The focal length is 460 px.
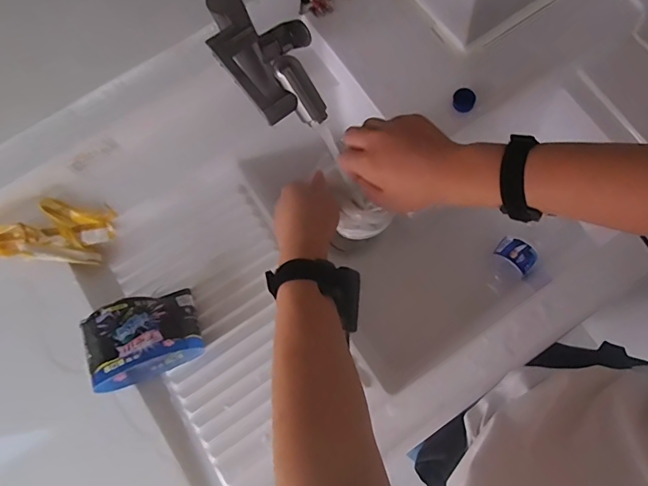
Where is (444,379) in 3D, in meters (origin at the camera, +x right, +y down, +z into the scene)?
(0.157, 0.177, 0.567)

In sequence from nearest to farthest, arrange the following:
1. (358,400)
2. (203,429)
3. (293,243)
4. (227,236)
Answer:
(358,400) < (293,243) < (203,429) < (227,236)

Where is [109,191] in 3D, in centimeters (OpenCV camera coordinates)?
(-29.2, -6.9, 70.6)

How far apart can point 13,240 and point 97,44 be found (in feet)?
0.932

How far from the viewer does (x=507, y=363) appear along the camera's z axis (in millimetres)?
555

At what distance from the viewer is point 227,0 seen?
0.547m

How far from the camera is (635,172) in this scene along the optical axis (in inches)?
12.97

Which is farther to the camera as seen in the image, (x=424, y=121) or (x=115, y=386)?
(x=115, y=386)

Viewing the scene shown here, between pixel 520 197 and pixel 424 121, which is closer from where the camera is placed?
pixel 520 197

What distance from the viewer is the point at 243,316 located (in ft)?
2.079

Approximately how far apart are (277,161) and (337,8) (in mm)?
231

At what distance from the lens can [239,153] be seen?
0.706 metres

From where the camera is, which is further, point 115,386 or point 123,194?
point 123,194

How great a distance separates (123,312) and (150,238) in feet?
0.465

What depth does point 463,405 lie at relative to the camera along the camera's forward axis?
55.2 cm

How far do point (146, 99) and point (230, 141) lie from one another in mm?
119

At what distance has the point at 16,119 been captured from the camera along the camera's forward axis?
66.5cm

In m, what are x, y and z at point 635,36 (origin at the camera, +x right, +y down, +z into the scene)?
(0.447, -0.296, 0.610)

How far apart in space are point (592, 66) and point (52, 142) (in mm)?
753

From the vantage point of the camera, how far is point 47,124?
26.62 inches

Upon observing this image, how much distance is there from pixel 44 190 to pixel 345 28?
471mm

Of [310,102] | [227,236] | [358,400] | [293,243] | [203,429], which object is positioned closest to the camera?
[358,400]

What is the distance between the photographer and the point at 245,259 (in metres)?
0.650
